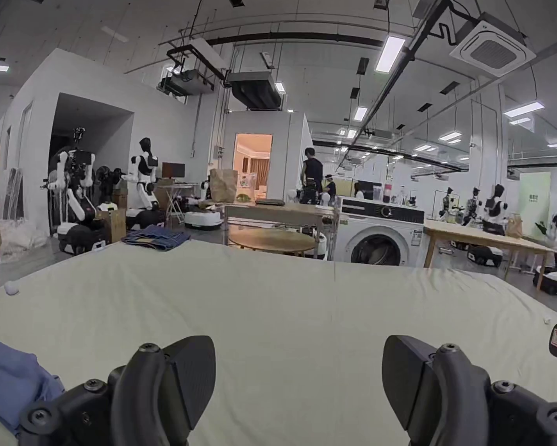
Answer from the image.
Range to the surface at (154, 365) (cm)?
6.4 centimetres.
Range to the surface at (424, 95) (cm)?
617.5 centimetres.
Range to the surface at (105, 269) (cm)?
57.9 centimetres.
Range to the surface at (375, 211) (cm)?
129.5 centimetres.
